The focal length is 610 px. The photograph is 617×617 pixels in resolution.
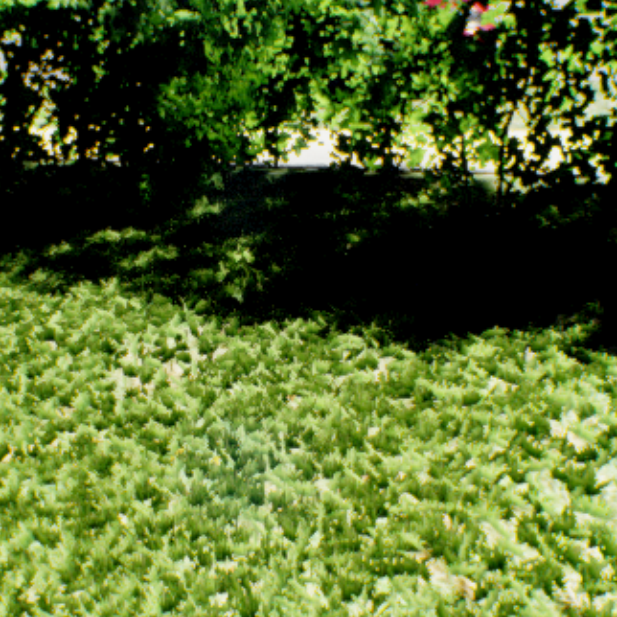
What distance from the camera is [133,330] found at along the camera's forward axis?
3.34 m

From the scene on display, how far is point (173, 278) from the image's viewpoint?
12.6 feet

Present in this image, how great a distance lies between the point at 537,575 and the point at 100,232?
12.0ft

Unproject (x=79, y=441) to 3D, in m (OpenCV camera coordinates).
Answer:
(-1.01, 0.58, 2.57)

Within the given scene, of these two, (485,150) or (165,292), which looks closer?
(165,292)

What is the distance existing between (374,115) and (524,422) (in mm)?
2197

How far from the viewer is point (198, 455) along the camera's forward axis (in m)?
2.49

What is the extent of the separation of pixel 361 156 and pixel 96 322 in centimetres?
218

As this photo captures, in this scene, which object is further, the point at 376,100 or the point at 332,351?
the point at 376,100

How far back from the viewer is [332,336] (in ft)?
10.4

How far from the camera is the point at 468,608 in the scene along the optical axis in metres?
1.95

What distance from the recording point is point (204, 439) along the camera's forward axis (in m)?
2.59

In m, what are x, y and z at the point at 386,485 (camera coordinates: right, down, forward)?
(0.28, 0.67, 2.36)

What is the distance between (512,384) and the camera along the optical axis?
288 cm

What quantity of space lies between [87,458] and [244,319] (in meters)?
1.20

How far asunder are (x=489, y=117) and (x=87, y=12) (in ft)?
9.01

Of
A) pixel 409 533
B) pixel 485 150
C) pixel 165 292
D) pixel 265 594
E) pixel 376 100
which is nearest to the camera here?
pixel 265 594

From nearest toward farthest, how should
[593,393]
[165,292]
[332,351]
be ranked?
[593,393]
[332,351]
[165,292]

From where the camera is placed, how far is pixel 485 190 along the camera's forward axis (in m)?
4.74

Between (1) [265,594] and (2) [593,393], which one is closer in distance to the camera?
(1) [265,594]

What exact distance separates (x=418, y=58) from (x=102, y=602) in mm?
4091

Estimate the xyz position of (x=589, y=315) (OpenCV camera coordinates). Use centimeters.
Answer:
(139, 3, 327)

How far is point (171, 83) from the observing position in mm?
4282
